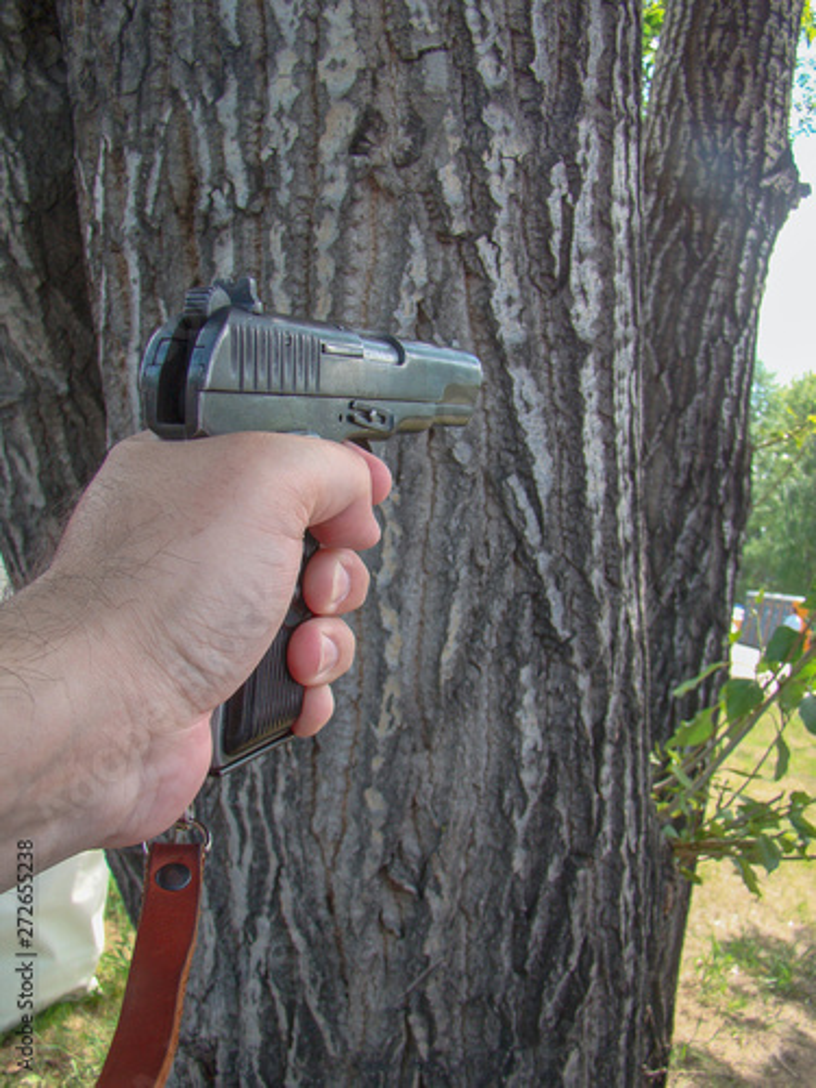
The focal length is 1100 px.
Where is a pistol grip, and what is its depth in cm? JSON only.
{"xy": [262, 695], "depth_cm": 31.5}
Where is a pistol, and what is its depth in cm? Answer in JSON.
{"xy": [288, 399], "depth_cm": 30.2}
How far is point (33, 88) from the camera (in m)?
0.390
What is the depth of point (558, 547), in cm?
37.0
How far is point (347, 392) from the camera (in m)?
0.317
